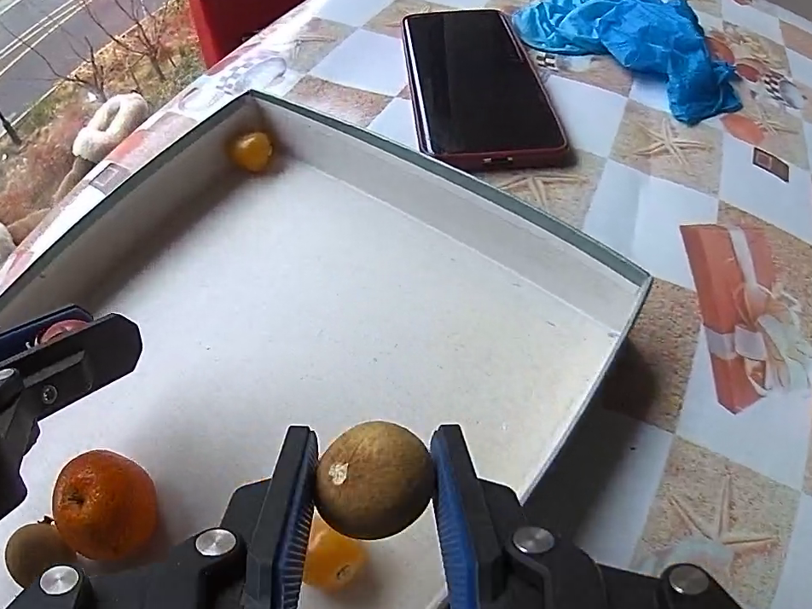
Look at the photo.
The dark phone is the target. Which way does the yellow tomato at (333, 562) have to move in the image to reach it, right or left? right
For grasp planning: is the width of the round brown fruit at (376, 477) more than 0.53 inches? yes
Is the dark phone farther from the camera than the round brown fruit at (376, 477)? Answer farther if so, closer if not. farther
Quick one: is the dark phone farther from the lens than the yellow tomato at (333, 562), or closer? farther
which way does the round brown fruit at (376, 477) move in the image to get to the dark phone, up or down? up
